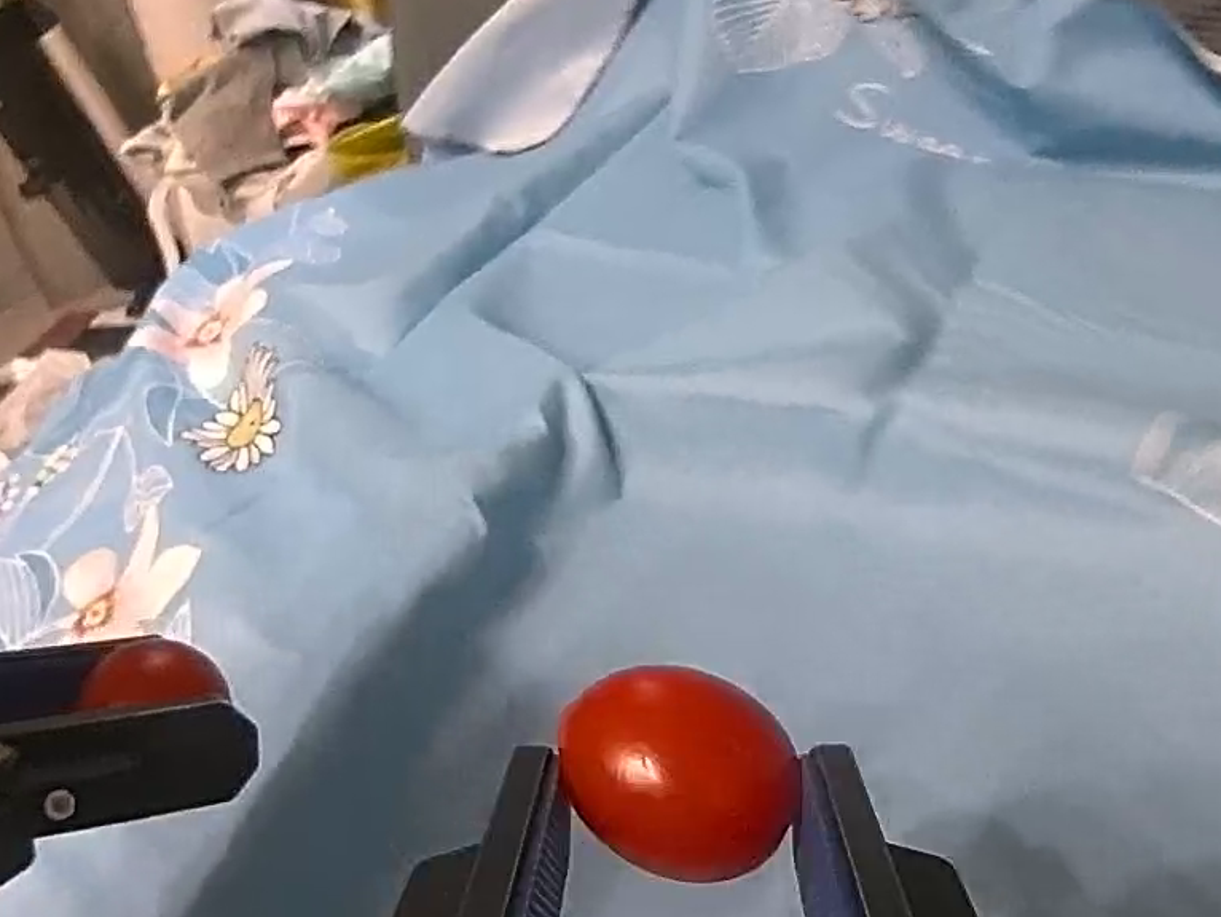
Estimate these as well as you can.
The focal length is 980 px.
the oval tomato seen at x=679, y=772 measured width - 0.03 meters.
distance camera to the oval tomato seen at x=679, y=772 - 0.11 meters.
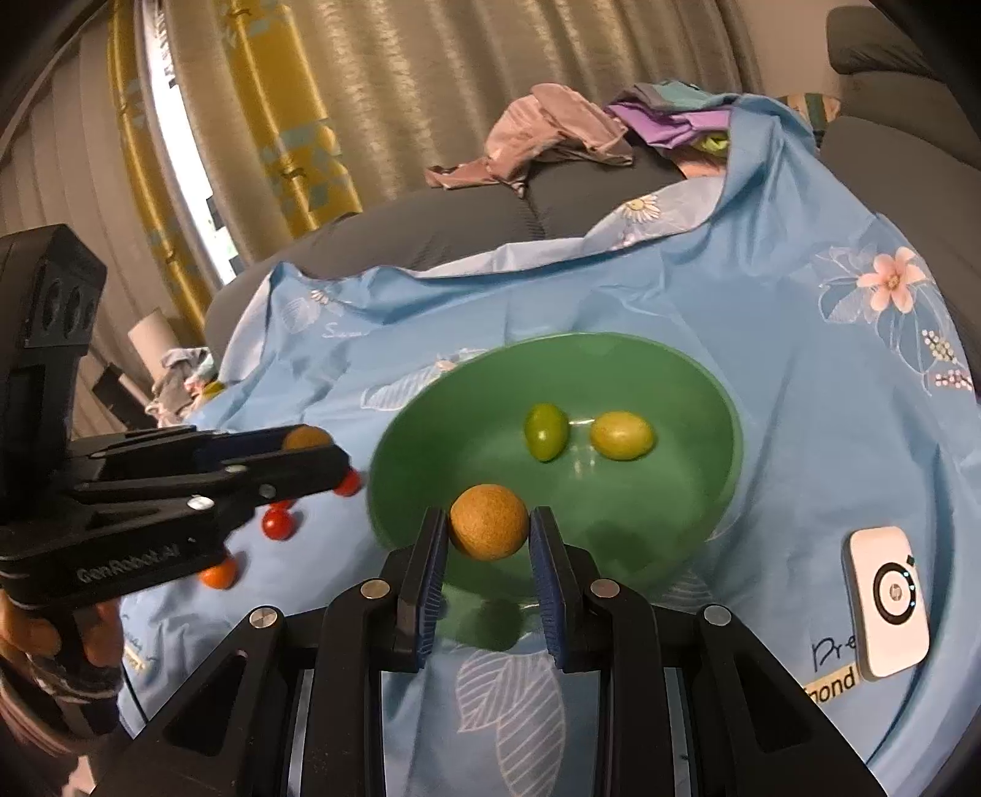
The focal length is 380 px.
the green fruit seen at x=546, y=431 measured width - 0.03 meters.
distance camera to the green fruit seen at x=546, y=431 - 0.27 meters.
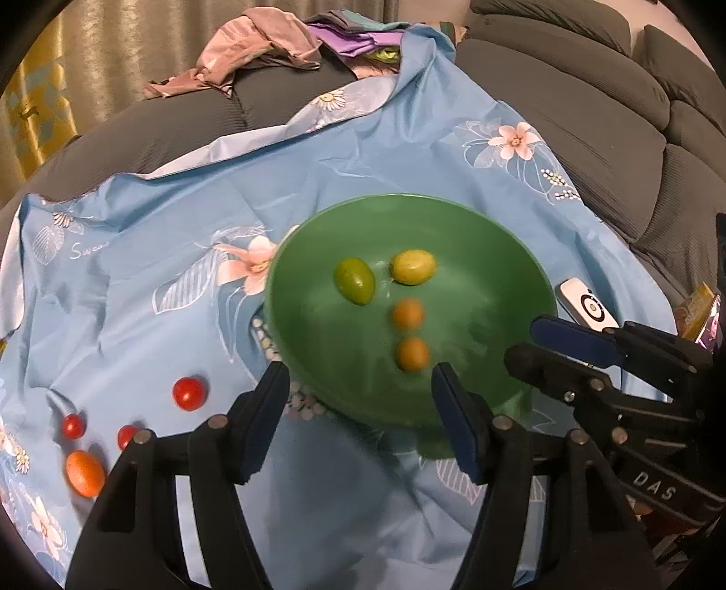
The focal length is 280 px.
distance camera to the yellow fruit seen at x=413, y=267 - 0.26 meters.
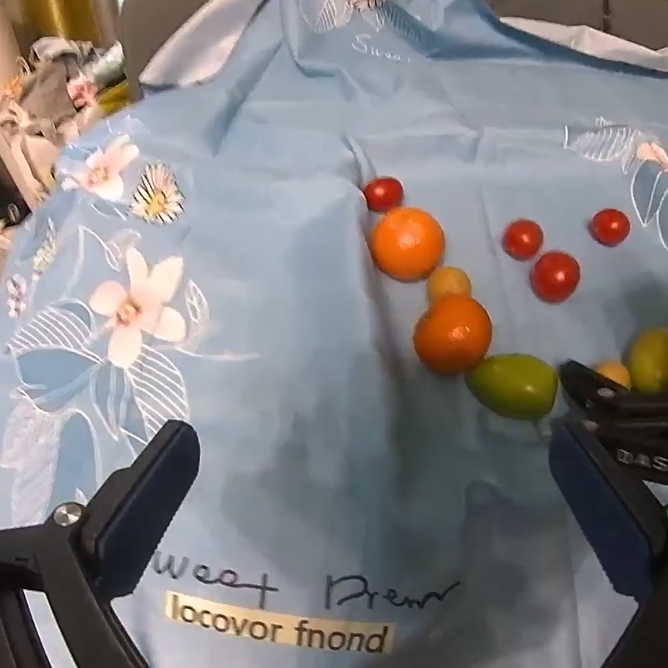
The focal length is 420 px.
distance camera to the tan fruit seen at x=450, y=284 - 0.24 meters.
